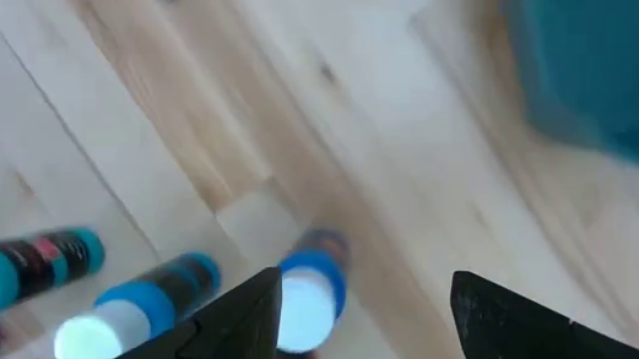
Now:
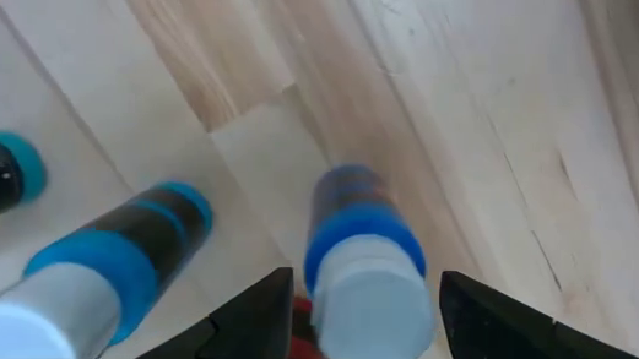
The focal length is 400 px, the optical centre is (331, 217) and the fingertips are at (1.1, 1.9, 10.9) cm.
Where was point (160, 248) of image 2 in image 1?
[178, 293]
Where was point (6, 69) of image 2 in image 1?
[83, 184]
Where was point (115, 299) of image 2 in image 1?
[148, 324]
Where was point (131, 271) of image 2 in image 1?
[159, 307]
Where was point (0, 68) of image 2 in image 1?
[79, 183]
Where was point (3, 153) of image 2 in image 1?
[79, 241]
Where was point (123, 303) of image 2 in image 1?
[152, 326]
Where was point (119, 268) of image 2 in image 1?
[151, 305]
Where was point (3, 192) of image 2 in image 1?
[77, 267]
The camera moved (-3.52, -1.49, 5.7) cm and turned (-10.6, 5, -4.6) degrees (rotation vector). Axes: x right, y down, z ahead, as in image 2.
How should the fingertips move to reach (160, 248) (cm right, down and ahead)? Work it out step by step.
In image 1: (178, 293)
Lens distortion: small
With the camera's turn undone = (178, 293) rotated by (10.6, -5, 4.6) degrees = (136, 205)
Disparity in y = 205 - 248 = -43 px
Pixels from centre = 205 - 217 = -12 px
Depth = (focal length * move down - pixels from centre * move ahead) / disparity = (400 * (-1.49) - (-12) * 5.7) / (-43) = (-596 - (-68.4)) / (-43) = -527.6 / (-43) = 12.3 cm
Right of the camera = (x - centre x) * depth / focal length = (160 - 331) * 12.3 / 400 = -5.3 cm
Down from the camera = (y - centre y) * depth / focal length = (248 - 217) * 12.3 / 400 = 1.0 cm
From the fingertips = (right, down, depth) - fingertips = (-5.3, 1.0, 12.3) - (1.1, 1.9, 10.9) = (-6.4, -0.9, 1.4) cm
Between the fingers? no
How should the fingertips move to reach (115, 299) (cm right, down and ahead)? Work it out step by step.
In image 1: (148, 324)
Lens distortion: small
With the camera's turn undone = (148, 324) rotated by (10.6, -5, 4.6) degrees = (105, 234)
Disparity in y = 234 - 299 = -65 px
Pixels from centre = 234 - 217 = 17 px
Depth = (focal length * move down - pixels from centre * move ahead) / disparity = (400 * (-1.49) - 17 * 5.7) / (-65) = (-596 - 96.9) / (-65) = -692.9 / (-65) = 10.7 cm
Right of the camera = (x - centre x) * depth / focal length = (115 - 331) * 10.7 / 400 = -5.8 cm
Down from the camera = (y - centre y) * depth / focal length = (299 - 217) * 10.7 / 400 = 2.2 cm
From the fingertips = (right, down, depth) - fingertips = (-5.8, 2.2, 10.7) - (1.1, 1.9, 10.9) = (-6.9, 0.3, -0.2) cm
Between the fingers? no
